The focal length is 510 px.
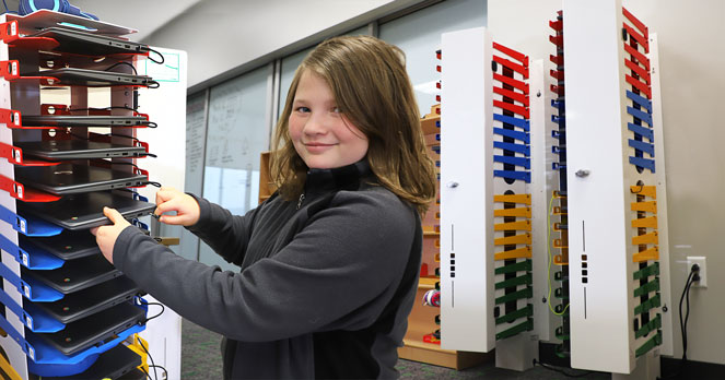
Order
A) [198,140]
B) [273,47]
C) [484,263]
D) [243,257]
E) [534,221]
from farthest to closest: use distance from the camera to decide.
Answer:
1. [198,140]
2. [273,47]
3. [534,221]
4. [484,263]
5. [243,257]

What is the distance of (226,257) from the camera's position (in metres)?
1.11

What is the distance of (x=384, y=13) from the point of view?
3807mm

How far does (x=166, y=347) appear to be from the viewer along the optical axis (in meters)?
2.13

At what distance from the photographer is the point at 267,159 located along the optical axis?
14.6ft

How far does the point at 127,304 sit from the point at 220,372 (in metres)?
1.72

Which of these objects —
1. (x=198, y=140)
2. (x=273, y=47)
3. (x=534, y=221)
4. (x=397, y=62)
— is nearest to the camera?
(x=397, y=62)

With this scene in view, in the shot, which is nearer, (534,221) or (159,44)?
(534,221)

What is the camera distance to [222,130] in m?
5.87

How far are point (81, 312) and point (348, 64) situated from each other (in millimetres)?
620

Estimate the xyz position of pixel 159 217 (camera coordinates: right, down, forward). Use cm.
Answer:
(-39, 5, 98)

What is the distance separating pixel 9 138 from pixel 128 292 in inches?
13.0

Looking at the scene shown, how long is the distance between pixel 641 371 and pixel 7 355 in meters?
2.27

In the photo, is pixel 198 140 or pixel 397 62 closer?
pixel 397 62

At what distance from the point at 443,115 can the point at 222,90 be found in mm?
4243

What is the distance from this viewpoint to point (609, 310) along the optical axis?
1845 mm

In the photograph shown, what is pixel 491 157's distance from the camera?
2289mm

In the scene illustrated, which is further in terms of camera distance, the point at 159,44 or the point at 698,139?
the point at 159,44

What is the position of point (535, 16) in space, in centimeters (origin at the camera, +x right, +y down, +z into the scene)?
(98, -98, 287)

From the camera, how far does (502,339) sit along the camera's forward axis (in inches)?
97.0

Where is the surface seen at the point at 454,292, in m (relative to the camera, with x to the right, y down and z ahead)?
(0.41, 0.46, 2.27)

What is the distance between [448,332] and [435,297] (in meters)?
0.20

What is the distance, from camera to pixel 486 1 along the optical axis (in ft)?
10.6
